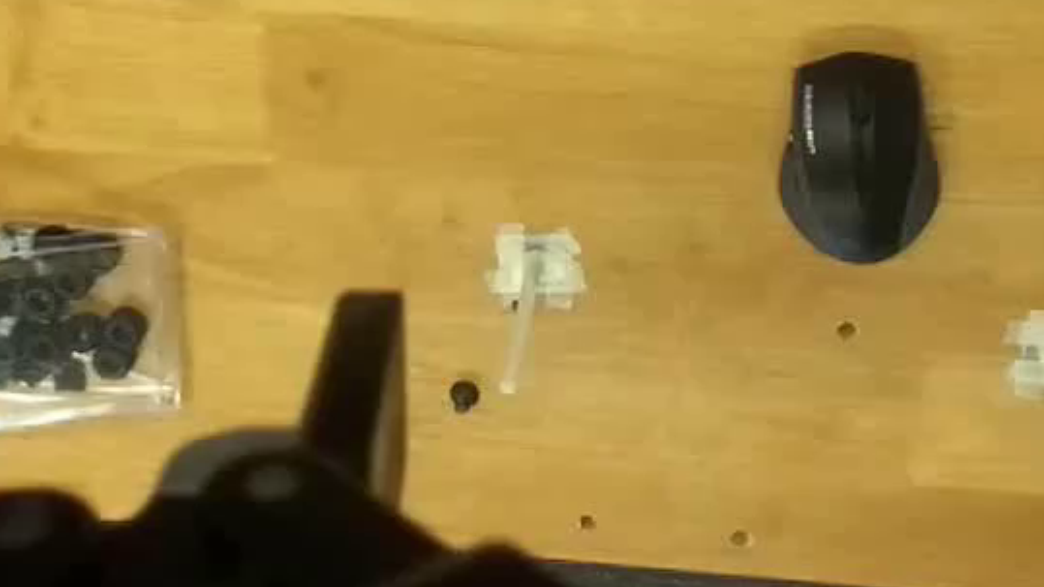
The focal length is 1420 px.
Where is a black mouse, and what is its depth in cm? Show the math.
Position in the image: (860, 179)
Endpoints: (859, 53), (859, 262)
Apparent size = 262 - 53 = 209 px
Real size ~ 9.7 cm
Depth = focal length * real size / apparent size = 1420 * 9.7 / 209 = 65.9 cm
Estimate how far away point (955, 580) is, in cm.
74.8
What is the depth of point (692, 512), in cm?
75.0
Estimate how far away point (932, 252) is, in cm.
67.6
